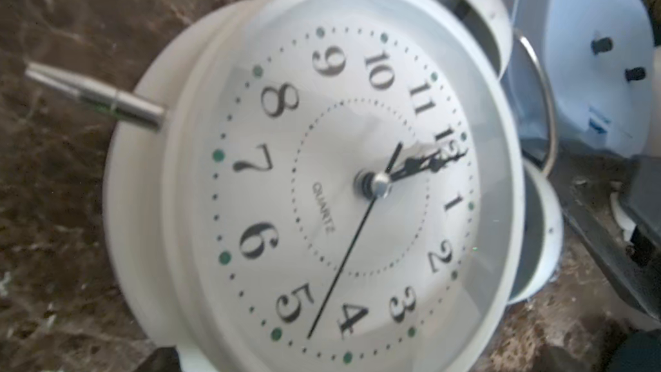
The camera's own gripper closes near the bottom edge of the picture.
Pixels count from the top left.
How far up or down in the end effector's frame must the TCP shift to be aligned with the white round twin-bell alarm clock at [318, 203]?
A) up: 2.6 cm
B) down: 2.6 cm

A) up: 2.6 cm

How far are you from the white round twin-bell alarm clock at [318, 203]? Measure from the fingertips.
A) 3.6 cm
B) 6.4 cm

A) 3.6 cm

